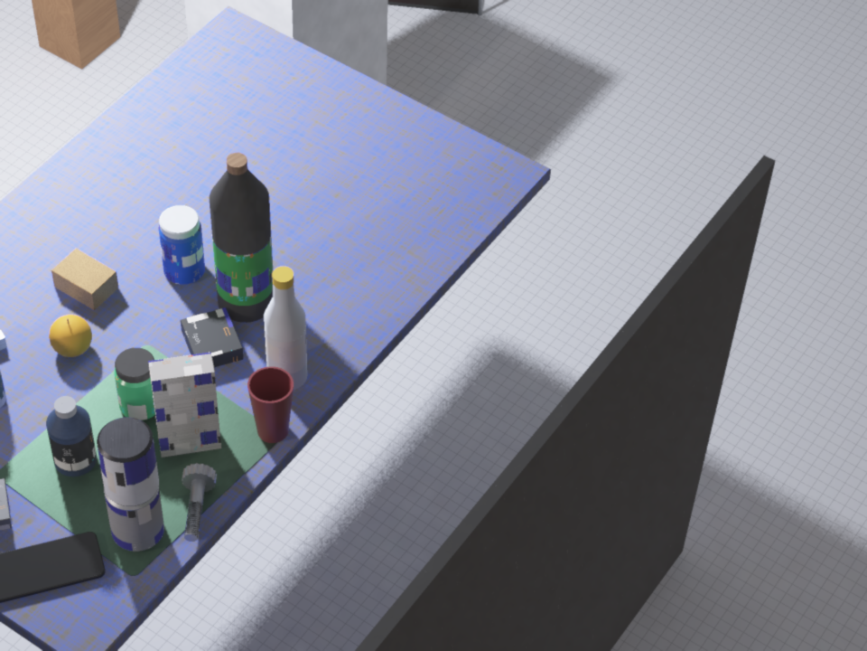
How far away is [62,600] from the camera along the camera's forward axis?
8.704 ft

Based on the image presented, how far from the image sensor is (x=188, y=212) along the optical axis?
2955mm

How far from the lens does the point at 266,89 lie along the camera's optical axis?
330.5 centimetres

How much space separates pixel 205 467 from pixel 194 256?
38.5 cm

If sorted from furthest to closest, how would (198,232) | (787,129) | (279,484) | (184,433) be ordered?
(787,129) > (279,484) > (198,232) > (184,433)

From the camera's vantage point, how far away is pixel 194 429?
2.773 metres

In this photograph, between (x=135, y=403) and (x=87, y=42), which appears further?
(x=87, y=42)

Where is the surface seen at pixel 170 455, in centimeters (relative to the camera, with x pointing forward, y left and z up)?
(280.8, 38.2, -18.8)

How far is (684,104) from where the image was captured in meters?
4.518

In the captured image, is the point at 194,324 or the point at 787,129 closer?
the point at 194,324

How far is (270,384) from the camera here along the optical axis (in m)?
2.805

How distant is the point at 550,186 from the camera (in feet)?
14.226

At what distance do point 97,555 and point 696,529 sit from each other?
1.454 metres

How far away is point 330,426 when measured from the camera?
3.893 metres

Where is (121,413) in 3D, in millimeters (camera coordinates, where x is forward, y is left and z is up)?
(2857, 460, -130)

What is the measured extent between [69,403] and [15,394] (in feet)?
0.674

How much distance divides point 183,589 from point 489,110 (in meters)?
1.433
